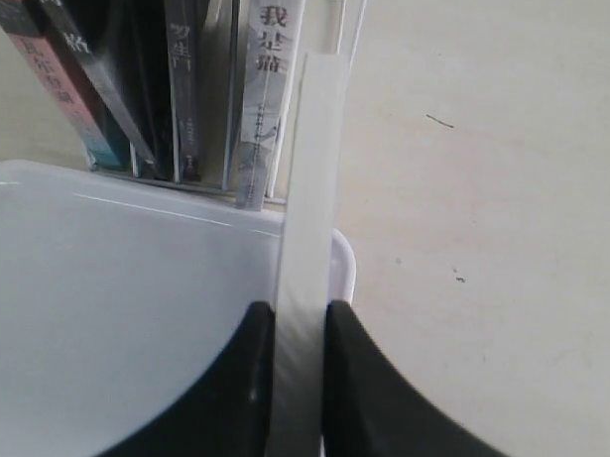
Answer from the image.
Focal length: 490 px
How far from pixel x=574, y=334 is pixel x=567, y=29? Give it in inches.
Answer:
About 10.1 inches
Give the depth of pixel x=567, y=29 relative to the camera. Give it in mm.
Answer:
About 416 millimetres
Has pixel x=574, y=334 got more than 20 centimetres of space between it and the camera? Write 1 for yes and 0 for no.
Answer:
1
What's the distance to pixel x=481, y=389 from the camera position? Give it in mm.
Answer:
About 324 millimetres
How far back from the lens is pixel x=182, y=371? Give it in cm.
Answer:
About 30.9 centimetres
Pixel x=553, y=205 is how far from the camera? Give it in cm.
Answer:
About 36.7 centimetres
